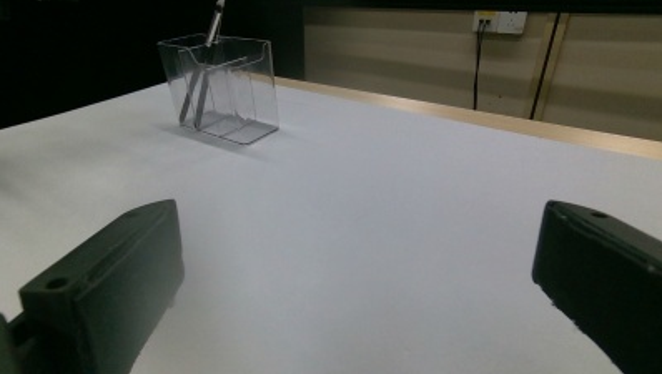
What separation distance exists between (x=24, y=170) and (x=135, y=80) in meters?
0.60

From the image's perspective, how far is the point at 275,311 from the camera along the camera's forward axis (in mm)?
208

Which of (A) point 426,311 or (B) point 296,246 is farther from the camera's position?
(B) point 296,246

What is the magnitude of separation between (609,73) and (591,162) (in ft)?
3.81

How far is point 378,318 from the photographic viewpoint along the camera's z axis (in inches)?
7.90

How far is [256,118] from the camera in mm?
402

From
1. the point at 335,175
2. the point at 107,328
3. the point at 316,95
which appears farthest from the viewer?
the point at 316,95

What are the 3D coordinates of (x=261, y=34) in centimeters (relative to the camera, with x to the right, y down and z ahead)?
(-23.4, -51.7, 121.3)

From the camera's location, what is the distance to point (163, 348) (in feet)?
0.62

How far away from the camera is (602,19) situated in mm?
1154

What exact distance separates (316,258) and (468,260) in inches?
3.89

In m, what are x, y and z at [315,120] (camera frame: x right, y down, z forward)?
(-0.020, -0.083, 0.451)

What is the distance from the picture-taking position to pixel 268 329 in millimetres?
197

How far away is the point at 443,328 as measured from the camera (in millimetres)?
193

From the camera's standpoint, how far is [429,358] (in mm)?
179

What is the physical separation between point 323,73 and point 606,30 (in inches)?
44.16

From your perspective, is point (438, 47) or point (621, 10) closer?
point (621, 10)
